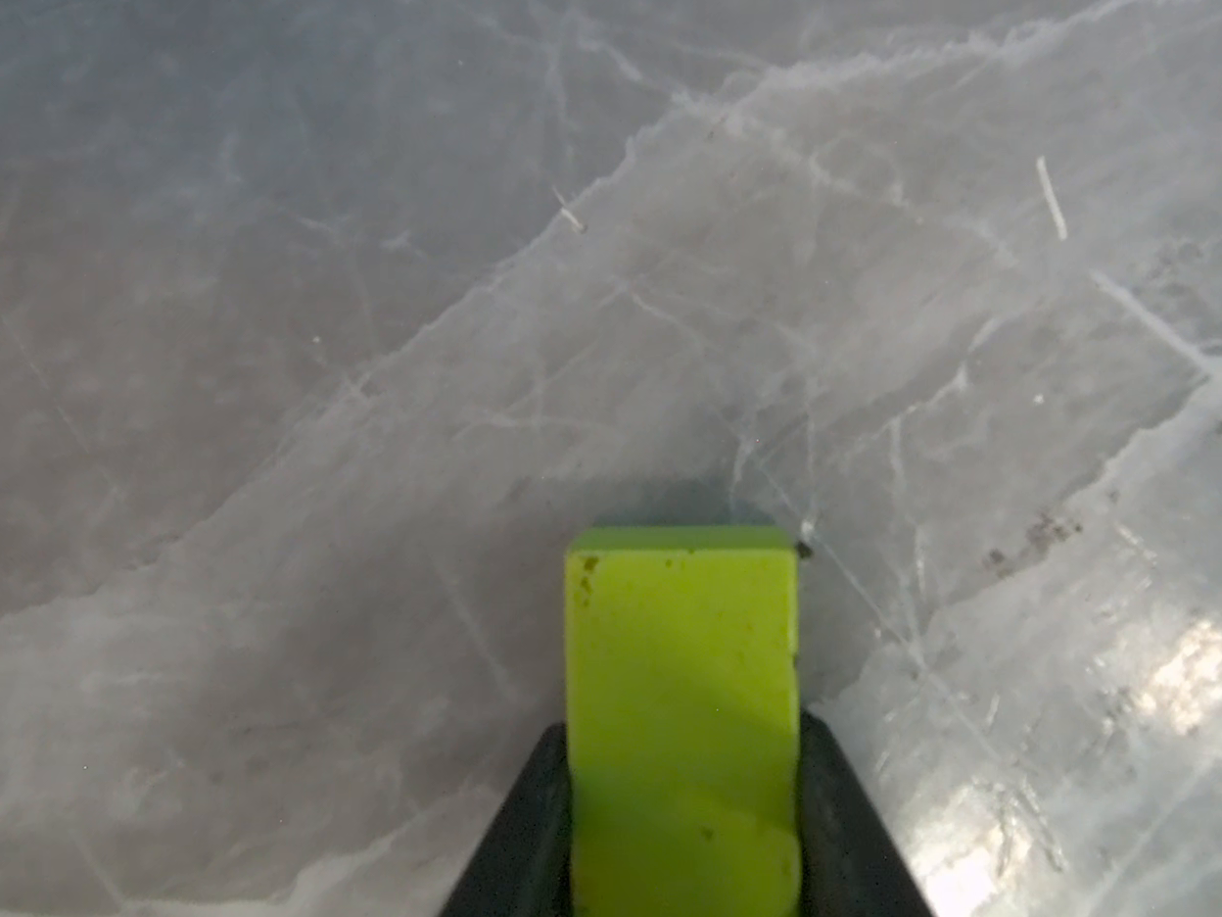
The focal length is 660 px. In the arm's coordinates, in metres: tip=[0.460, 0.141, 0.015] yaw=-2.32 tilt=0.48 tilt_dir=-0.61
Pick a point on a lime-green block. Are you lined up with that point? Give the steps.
Lime-green block: pixel (680, 600)
Where the gripper would land: (693, 760)
Gap right in the picture ≈ -0.001 m
Gap up in the picture ≈ 0.025 m
Picture right, in the arm's axes = (cos(yaw), sin(yaw)) = (cos(-2.32), sin(-2.32)) = (-0.681, -0.732)
Picture up, in the arm's axes = (-sin(yaw), cos(yaw)) = (0.732, -0.681)
Move = gap right * picture right + gap up * picture up = -0.001 * (-0.681, -0.732) + 0.025 * (0.732, -0.681) = (0.019, -0.016) m
Target = tip + move = (0.460, 0.141) + (0.019, -0.016) = (0.479, 0.125) m
Length of the move = sqrt(0.019^2 + (-0.016)^2) = 0.025 m
Lined up (within 0.02 m)? 0.025 >= 0.02, so no
